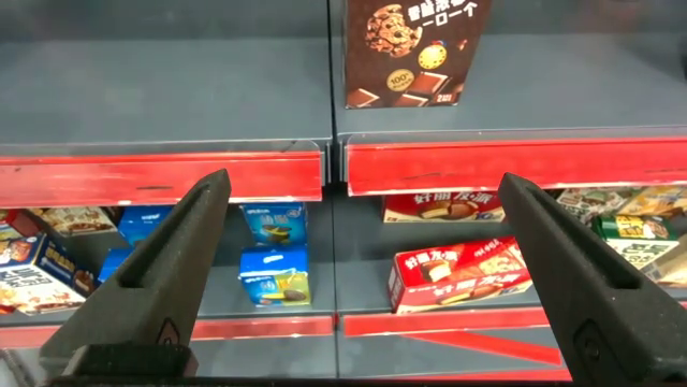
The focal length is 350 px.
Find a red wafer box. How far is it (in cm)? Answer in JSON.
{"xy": [447, 275], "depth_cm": 51.7}
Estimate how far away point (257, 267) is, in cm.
50.5
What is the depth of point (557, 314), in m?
0.091
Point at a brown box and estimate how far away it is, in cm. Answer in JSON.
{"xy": [411, 37], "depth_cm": 22.9}
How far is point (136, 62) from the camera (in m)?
0.319
